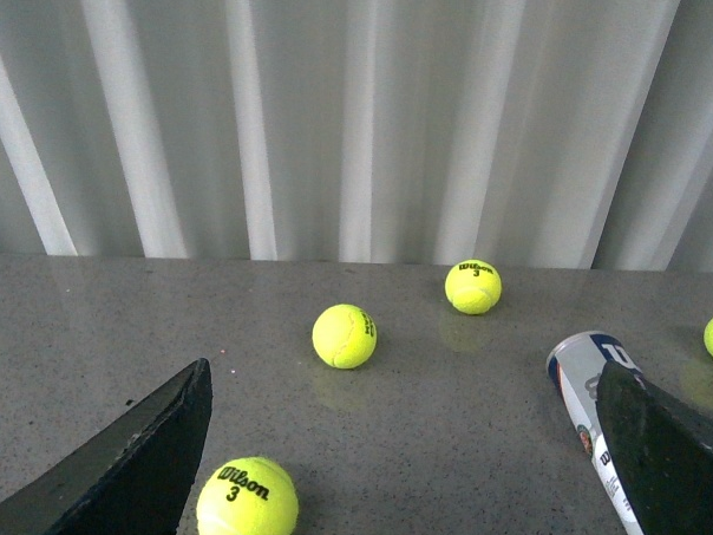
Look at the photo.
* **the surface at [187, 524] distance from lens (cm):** 34
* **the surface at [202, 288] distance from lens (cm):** 63
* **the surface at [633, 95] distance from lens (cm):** 58
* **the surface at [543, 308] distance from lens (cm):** 63
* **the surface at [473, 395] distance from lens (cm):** 48
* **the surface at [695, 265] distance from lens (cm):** 74
